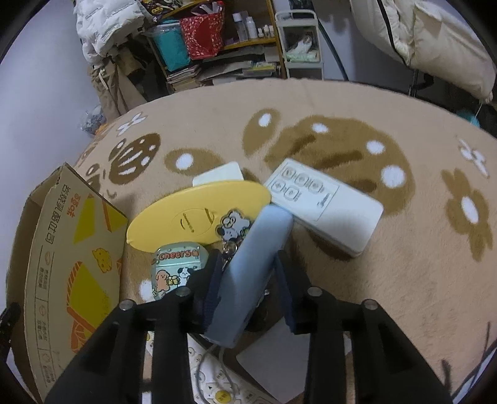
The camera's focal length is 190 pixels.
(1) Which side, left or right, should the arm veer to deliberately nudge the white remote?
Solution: Right
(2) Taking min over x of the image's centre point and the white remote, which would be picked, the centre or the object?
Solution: The centre
